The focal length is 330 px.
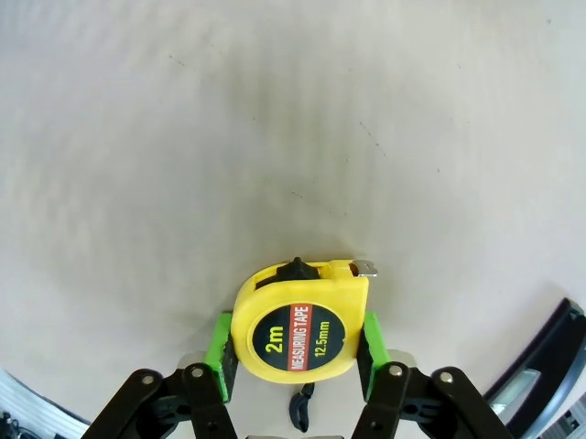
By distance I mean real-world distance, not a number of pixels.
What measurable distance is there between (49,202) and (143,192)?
0.05 metres

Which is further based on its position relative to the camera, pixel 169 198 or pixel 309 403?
pixel 309 403

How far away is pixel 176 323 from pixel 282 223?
0.246 feet

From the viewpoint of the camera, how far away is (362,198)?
134mm

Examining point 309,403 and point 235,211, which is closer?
point 235,211

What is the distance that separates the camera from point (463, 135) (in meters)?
0.13

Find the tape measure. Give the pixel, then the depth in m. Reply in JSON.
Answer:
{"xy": [298, 332], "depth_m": 0.121}

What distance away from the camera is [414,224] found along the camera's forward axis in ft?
0.46

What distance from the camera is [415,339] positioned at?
16.9 centimetres

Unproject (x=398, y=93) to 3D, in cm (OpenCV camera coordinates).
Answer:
(4.1, -5.2, 11.8)

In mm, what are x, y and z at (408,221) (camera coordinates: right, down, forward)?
(51, -2, 140)

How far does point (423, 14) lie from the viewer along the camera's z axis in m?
0.10

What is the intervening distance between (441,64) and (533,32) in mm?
59

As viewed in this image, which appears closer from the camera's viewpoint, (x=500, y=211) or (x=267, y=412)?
(x=500, y=211)

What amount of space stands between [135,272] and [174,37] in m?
0.10

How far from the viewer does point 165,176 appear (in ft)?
0.41

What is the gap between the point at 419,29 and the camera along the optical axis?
0.11 metres

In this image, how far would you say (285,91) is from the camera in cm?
11.6
